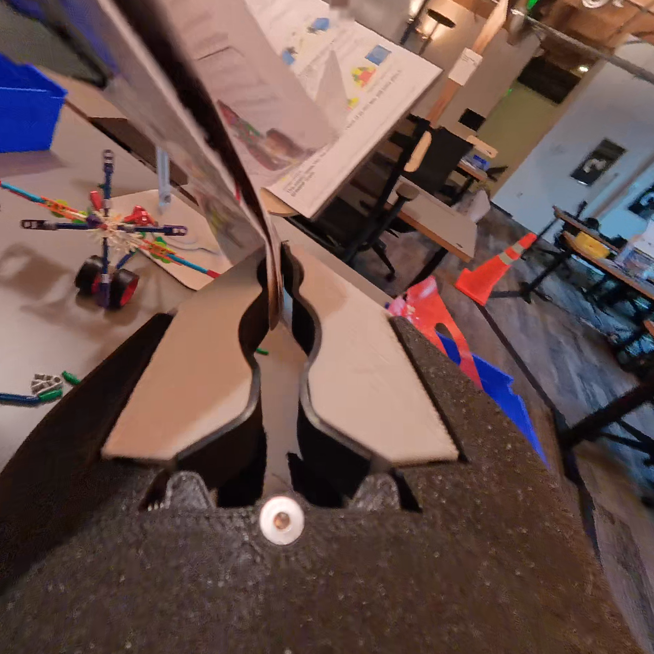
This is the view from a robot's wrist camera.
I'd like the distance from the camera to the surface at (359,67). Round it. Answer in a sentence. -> From the lens, the surface at (359,67) is about 18 in away.
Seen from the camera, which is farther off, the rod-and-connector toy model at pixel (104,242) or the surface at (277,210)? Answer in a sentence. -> From the camera's viewpoint, the farther of the rod-and-connector toy model at pixel (104,242) and the surface at (277,210) is the surface at (277,210).
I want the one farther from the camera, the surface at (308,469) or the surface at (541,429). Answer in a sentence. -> Between the surface at (308,469) and the surface at (541,429), the object deeper in the scene is the surface at (541,429).
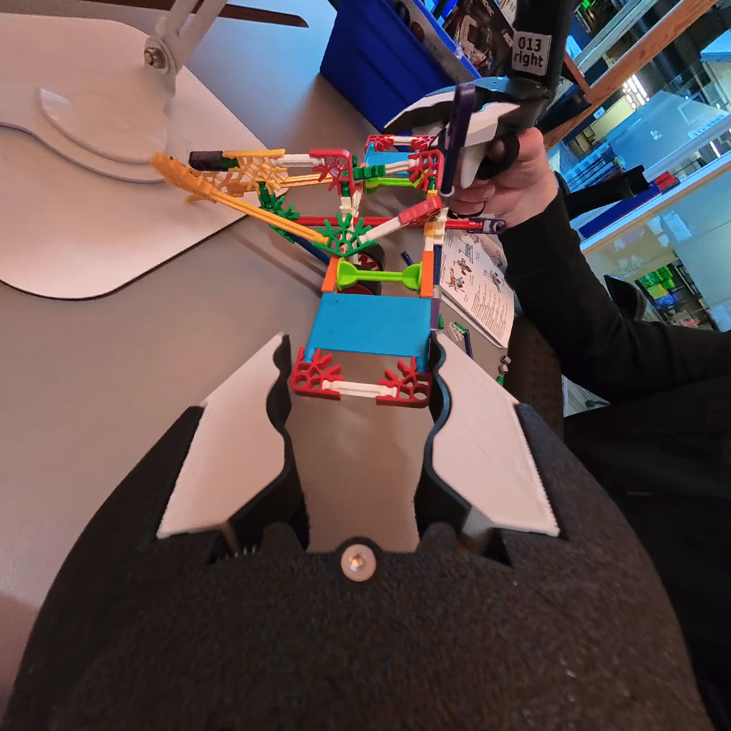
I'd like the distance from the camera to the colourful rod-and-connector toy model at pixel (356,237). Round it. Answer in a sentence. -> From the lens, the colourful rod-and-connector toy model at pixel (356,237) is about 7 in away.
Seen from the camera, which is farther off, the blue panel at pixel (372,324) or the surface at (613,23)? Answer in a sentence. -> From the camera's viewpoint, the farther of the blue panel at pixel (372,324) and the surface at (613,23) is the surface at (613,23).
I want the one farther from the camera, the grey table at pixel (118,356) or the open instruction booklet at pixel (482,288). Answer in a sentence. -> Between the grey table at pixel (118,356) and the open instruction booklet at pixel (482,288), the object deeper in the scene is the open instruction booklet.
